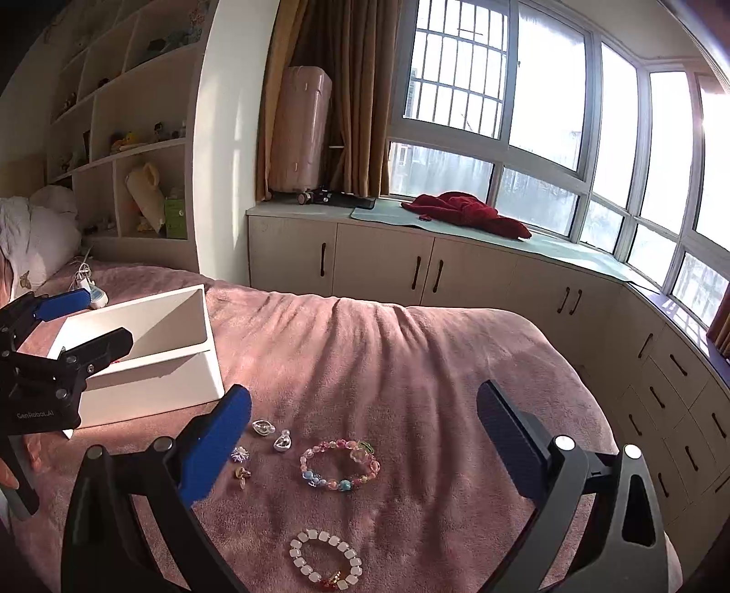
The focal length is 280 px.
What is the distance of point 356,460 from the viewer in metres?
0.27

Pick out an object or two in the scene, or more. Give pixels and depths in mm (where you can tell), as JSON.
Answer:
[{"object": "multicoloured bead bracelet", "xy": [340, 465]}, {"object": "pink bedspread", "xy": [410, 356], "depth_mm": 431}, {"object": "white bead bracelet", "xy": [325, 564]}, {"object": "spiky silver ornament", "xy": [240, 454], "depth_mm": 262}]

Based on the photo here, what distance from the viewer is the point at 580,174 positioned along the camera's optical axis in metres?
1.27

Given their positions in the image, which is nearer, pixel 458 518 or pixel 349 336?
pixel 458 518

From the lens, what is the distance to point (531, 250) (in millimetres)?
981

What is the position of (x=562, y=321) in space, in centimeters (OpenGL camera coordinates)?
(91.9, -8.4, -106.9)

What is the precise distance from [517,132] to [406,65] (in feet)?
2.42

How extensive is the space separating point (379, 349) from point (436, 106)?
1.43 m

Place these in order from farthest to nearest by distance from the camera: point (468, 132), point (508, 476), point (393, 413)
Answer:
point (468, 132)
point (393, 413)
point (508, 476)

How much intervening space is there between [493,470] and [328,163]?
131.8cm

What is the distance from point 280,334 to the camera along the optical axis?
18.25 inches

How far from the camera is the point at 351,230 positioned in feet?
3.22

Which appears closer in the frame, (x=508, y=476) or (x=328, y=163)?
(x=508, y=476)

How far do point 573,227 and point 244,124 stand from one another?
6.360ft

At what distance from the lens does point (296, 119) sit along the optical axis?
3.118 ft

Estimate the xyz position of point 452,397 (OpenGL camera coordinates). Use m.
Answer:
(0.119, -0.128, -0.352)

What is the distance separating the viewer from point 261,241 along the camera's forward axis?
1.02 metres

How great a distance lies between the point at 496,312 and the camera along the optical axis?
0.58 m
